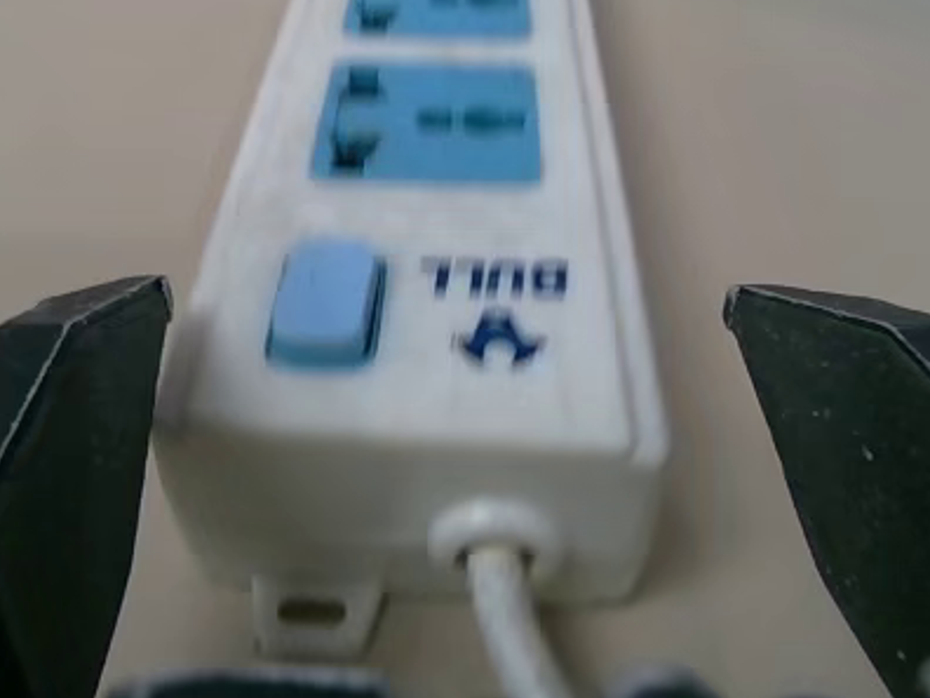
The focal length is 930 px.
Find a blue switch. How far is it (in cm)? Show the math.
Location: (325, 320)
Endpoints: (274, 297), (379, 311)
Span in pixels = sqrt((379 - 274)^2 + (311 - 297)^2) = 106 px
Physical span: about 1.3 cm
Distance = focal length * physical span / span in pixels = 930 * 1.3 / 106 = 11.4 cm
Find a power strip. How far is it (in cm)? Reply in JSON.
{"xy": [407, 381], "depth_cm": 11.0}
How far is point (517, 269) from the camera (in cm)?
12.5
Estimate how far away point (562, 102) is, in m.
0.159
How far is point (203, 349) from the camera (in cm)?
11.4
